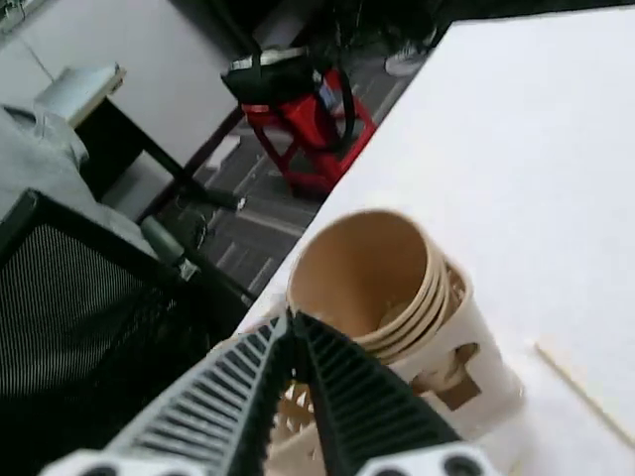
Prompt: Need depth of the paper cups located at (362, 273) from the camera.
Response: 262 millimeters from the camera.

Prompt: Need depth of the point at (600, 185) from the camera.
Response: 375 millimeters from the camera.

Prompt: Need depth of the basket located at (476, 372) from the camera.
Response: 252 millimeters from the camera.

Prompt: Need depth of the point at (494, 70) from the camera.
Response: 520 millimeters from the camera.

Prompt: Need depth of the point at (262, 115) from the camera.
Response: 1476 millimeters from the camera.

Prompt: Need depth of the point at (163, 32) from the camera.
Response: 1985 millimeters from the camera.

